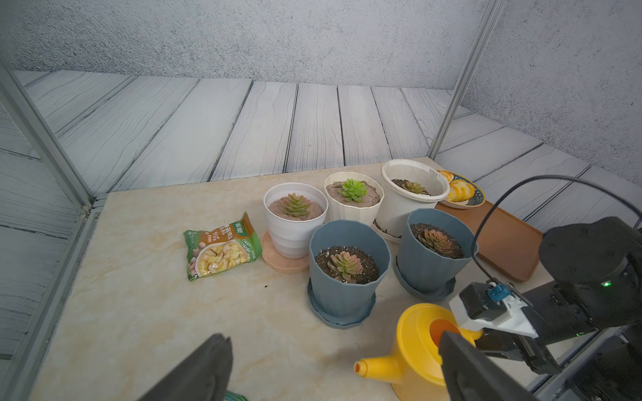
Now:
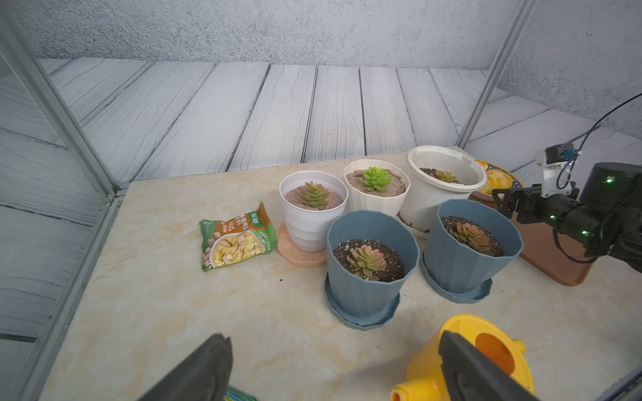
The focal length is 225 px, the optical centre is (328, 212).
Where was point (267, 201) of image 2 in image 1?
[251, 211]
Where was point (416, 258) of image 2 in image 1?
[388, 261]
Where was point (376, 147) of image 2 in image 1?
[354, 157]
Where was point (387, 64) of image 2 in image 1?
[363, 83]
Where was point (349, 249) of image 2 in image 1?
[330, 255]
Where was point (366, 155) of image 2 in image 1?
[345, 166]
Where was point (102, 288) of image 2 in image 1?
[84, 301]
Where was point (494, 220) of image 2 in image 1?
[455, 226]
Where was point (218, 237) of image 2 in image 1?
[203, 247]
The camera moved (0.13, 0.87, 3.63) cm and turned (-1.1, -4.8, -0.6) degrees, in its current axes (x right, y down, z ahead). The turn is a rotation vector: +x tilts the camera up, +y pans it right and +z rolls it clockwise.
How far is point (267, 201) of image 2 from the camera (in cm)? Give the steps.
Match in image 1: (251, 211)
Lens distortion: small
Without the rotation = (251, 211) rotated by (1.1, 4.8, 0.6) degrees = (272, 206)
Parallax in x = 272 - 267 = 5 px, too small to triangulate
Estimated depth ≈ 56.1 cm
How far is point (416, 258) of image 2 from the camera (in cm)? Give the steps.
Match in image 1: (388, 261)
Lens distortion: small
Without the rotation = (388, 261) rotated by (1.1, 4.8, 0.6) degrees = (408, 258)
Parallax in x = 408 - 416 = -8 px, too small to triangulate
Estimated depth ≈ 32.3 cm
